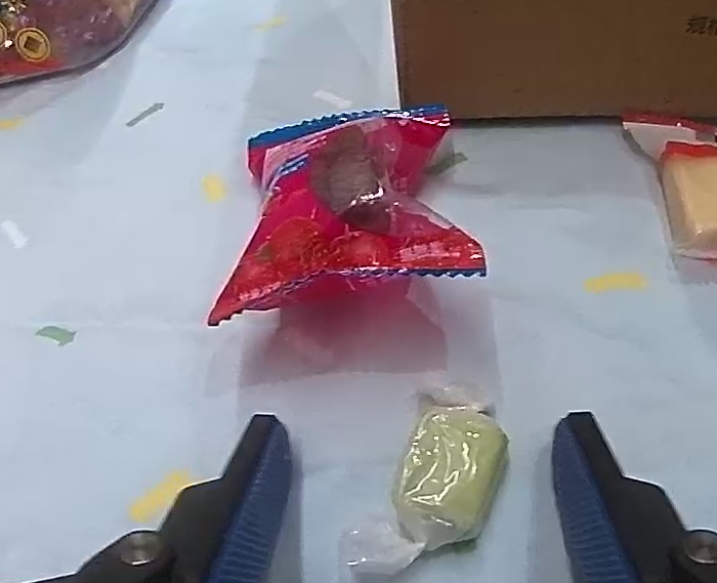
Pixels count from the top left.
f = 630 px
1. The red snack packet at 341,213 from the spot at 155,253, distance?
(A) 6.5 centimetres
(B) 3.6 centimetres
A
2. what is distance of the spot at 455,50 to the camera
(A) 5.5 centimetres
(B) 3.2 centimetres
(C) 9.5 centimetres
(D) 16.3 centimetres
D
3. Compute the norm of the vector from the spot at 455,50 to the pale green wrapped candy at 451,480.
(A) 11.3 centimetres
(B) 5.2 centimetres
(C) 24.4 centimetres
A
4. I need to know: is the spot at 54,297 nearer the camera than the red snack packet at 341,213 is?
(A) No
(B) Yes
A
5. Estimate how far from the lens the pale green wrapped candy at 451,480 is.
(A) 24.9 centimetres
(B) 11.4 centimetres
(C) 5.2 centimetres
B
